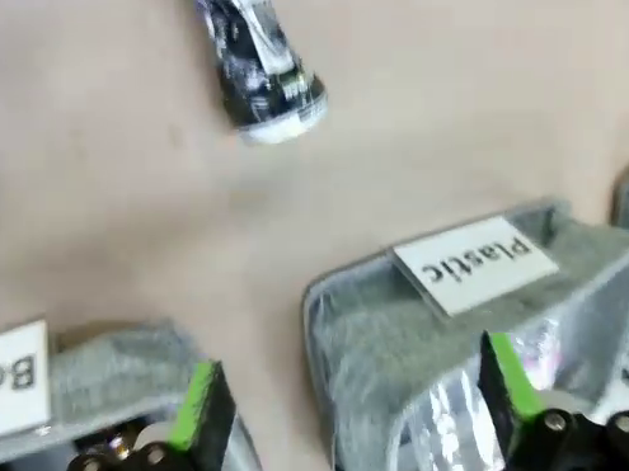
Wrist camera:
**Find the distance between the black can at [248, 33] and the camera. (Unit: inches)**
8.1 in.

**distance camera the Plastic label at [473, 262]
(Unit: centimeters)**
31.9 cm.

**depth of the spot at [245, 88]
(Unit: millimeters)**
215 mm.

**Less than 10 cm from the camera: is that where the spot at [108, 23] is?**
No.

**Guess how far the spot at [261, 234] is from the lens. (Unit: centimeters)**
28.8 cm.

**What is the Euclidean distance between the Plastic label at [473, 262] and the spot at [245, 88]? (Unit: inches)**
8.0 in.

